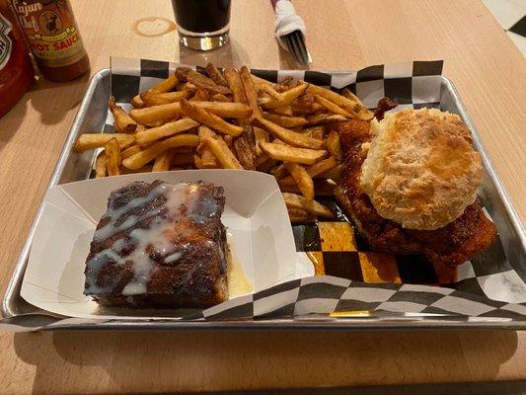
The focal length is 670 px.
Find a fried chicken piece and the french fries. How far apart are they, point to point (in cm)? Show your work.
Fried chicken piece: pixel (394, 234), depth ≈ 48.6 cm
French fries: pixel (231, 131), depth ≈ 52.6 cm
Gap in the image plane ≈ 14.4 cm
Depth gap = 52.6 - 48.6 = 4.0 cm
Distance = √(gap in the image plane² + depth gap²) = √(14.4² + 4.0²) = 14.9 cm
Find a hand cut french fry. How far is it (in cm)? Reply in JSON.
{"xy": [160, 149], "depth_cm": 52.5}
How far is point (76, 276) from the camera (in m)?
0.48
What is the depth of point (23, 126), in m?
0.60
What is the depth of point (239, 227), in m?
0.52
